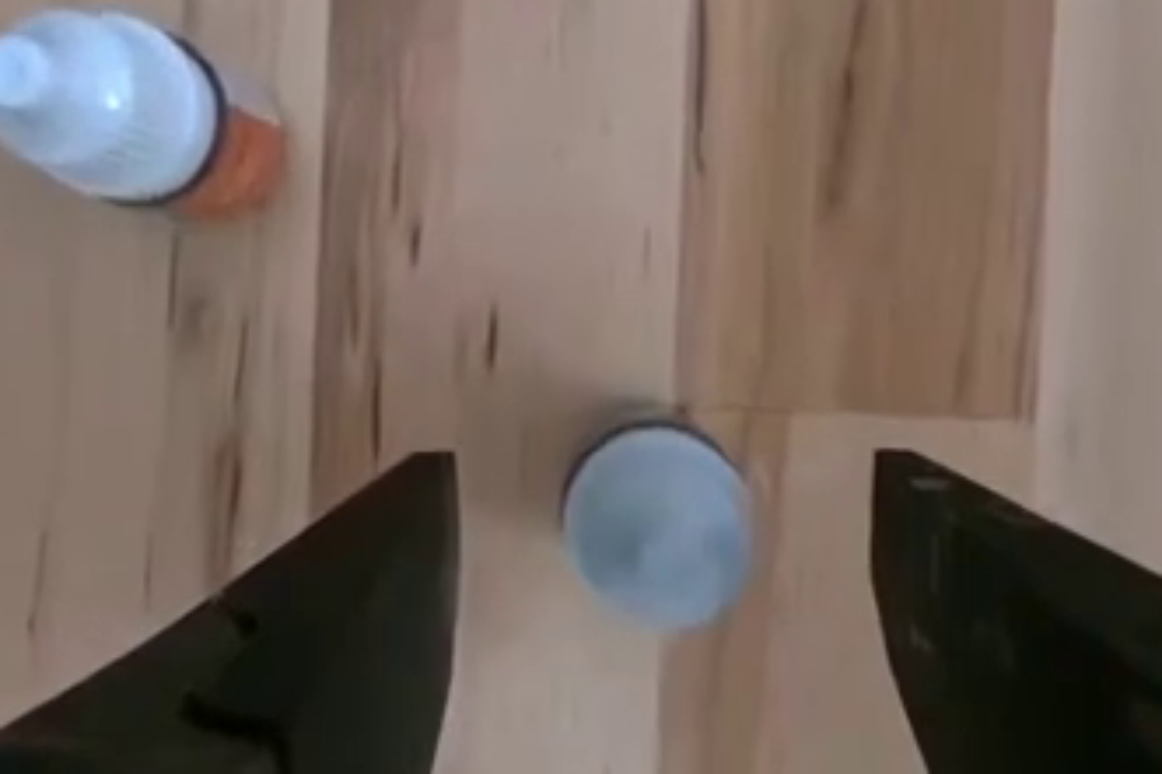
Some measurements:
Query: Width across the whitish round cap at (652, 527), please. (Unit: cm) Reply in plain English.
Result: To fit around the whitish round cap at (652, 527), the fingers should spread 1.7 centimetres.
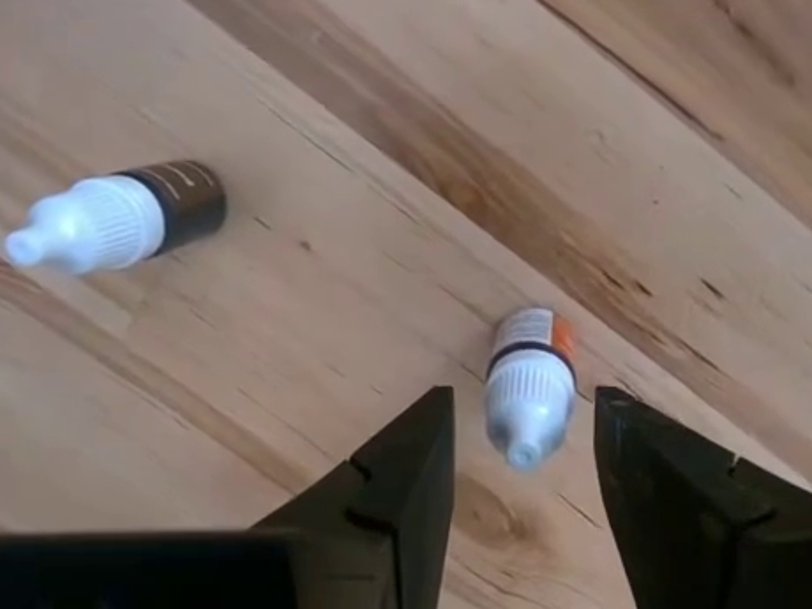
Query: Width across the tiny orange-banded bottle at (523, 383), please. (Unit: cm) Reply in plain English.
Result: To fit around the tiny orange-banded bottle at (523, 383), the fingers should spread 1.8 centimetres.
